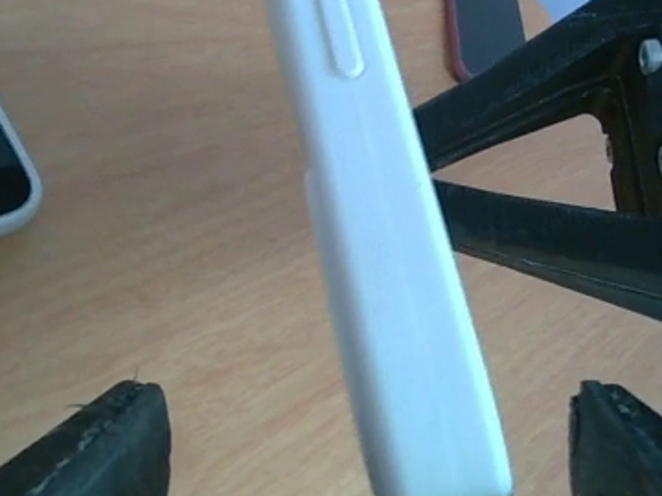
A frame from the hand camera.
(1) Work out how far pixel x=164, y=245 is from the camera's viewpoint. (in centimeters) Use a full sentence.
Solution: Relative to the camera, pixel x=164, y=245 sits at a depth of 27.9 centimeters.
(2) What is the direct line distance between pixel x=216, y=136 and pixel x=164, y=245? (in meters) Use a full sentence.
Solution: Measured in 3D, the distance from pixel x=216, y=136 to pixel x=164, y=245 is 0.063 meters.
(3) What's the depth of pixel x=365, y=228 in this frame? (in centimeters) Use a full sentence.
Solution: Measured from the camera, pixel x=365, y=228 is 7.5 centimeters away.
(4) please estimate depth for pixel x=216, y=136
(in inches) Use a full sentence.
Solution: The distance between the lens and pixel x=216, y=136 is 12.5 inches.
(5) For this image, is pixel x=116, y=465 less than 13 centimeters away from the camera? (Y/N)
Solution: Y
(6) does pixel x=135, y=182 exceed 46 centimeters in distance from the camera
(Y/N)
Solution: N
